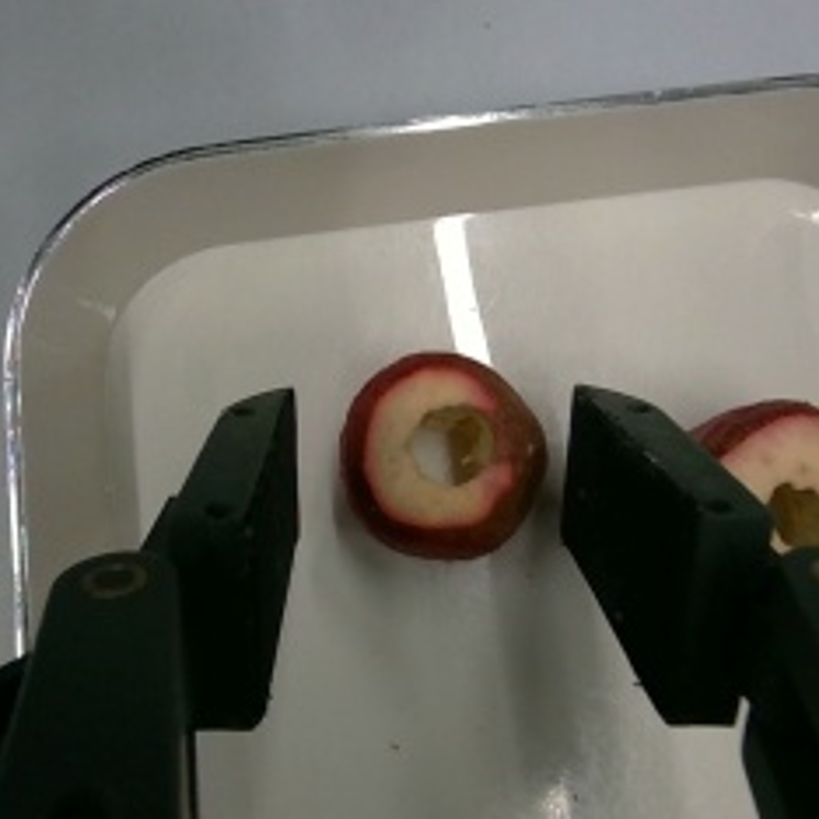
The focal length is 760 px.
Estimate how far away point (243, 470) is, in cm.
7.8
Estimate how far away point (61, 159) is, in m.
0.133
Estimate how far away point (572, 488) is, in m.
0.101
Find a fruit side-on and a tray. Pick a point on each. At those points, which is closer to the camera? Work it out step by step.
Fruit side-on: pixel (439, 435), depth ≈ 10.7 cm
Tray: pixel (708, 250), depth ≈ 12.8 cm
Depths: 10.7 < 12.8
Closer: fruit side-on
